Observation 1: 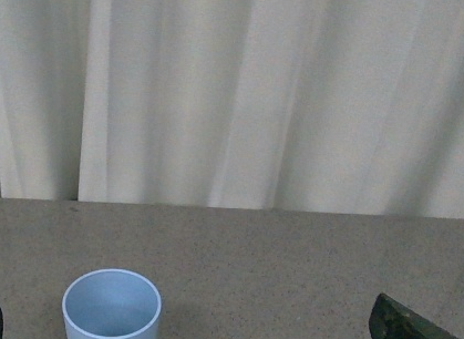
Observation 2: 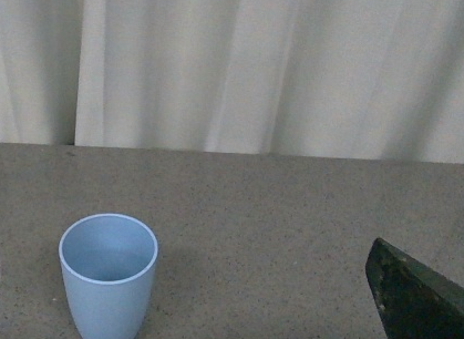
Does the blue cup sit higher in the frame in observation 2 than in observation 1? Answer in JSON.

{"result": "yes"}

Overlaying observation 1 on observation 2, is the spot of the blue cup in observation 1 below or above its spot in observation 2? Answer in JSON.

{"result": "below"}

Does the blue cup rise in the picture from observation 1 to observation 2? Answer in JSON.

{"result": "yes"}

